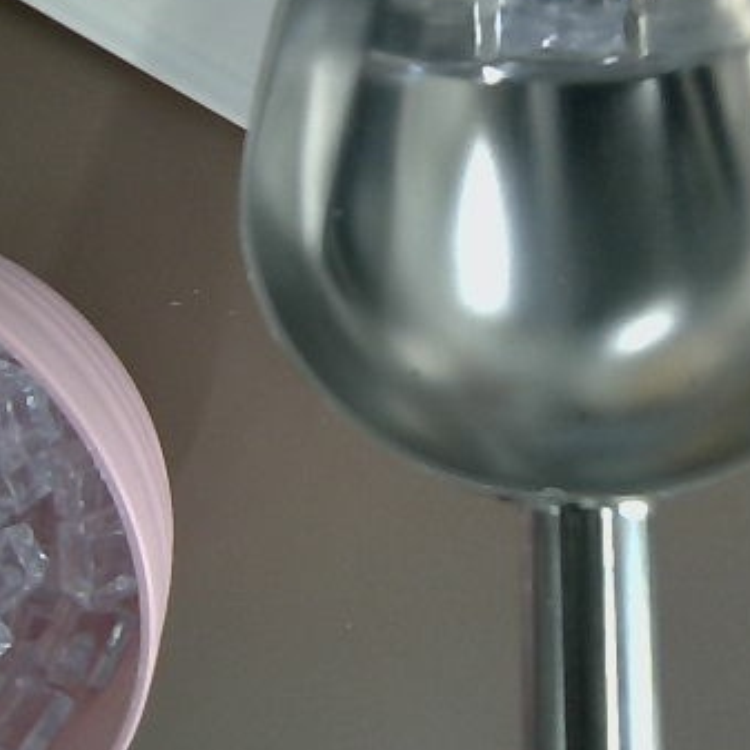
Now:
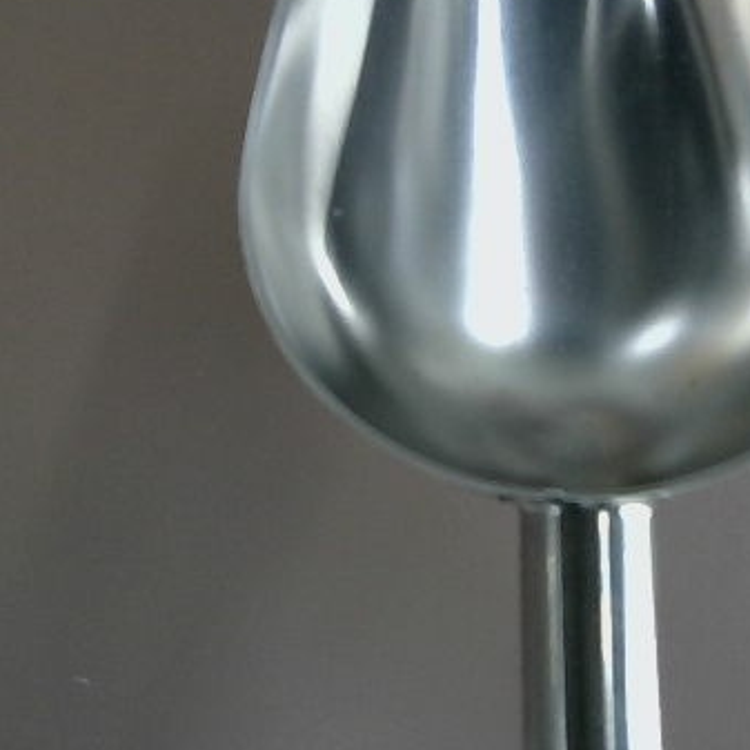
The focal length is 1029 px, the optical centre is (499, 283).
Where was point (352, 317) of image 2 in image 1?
moved
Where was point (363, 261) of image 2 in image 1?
moved
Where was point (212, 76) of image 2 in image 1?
out of view
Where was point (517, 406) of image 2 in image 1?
moved
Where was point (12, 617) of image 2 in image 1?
out of view
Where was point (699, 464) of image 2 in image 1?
on the gripper
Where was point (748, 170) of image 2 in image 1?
moved
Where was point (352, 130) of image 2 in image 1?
moved
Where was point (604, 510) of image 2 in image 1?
on the gripper
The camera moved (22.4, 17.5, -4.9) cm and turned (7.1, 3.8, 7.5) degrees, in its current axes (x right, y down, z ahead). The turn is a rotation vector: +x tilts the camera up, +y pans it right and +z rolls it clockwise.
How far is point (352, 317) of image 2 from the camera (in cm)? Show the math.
In image 1: it moved, so can't triangulate
Depth by eye: about 12.9 cm
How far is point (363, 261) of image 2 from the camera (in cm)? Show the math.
In image 1: it moved, so can't triangulate
Depth by eye: about 13.0 cm
